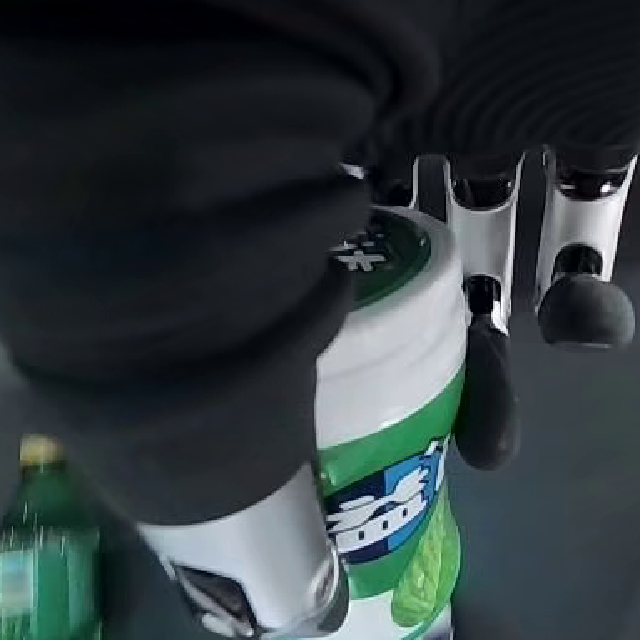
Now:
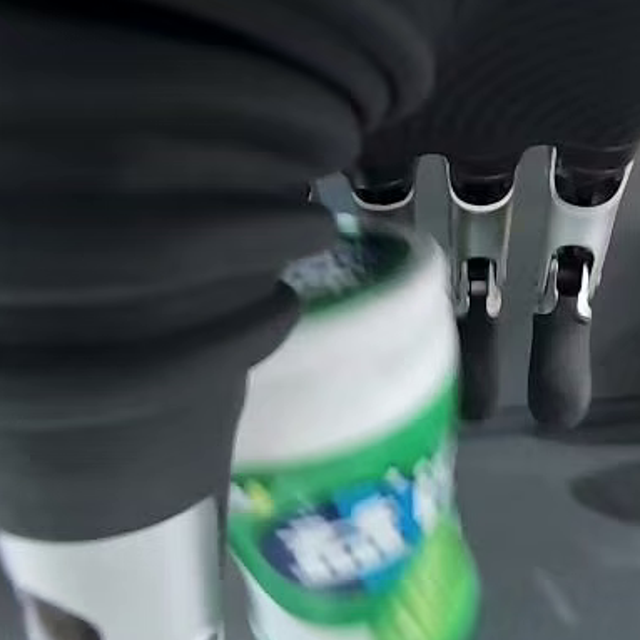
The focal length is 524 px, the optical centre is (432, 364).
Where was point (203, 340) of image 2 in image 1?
on the gripper
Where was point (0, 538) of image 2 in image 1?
on the gripper
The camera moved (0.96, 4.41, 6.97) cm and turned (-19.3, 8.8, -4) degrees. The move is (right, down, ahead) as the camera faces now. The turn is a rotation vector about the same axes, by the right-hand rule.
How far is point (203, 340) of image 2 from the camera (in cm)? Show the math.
Same point in image 1: it moves with the camera, so can't triangulate
Estimated depth ≈ 5.7 cm
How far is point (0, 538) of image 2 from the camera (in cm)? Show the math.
Same point in image 1: it moves with the camera, so can't triangulate
Estimated depth ≈ 6.3 cm
